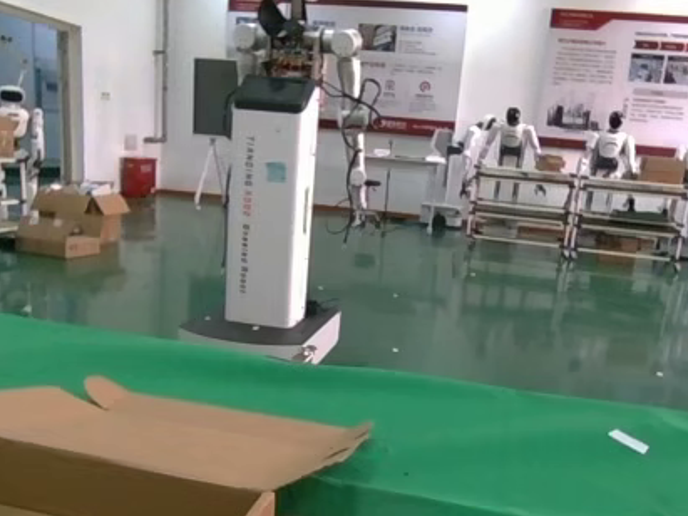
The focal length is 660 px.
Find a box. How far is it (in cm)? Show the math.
Pixel: (657, 168)
Endpoints: (642, 169), (684, 172)
Apparent size = sqrt((684 - 642)**2 + (172 - 169)**2) = 42 px
Actual size ~ 34.6 cm
Distance from the camera = focal length * actual size / apparent size = 660 * 34.6 / 42 = 543.7 cm
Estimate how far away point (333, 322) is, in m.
2.904
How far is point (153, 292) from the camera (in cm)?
398.8
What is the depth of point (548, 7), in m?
6.094
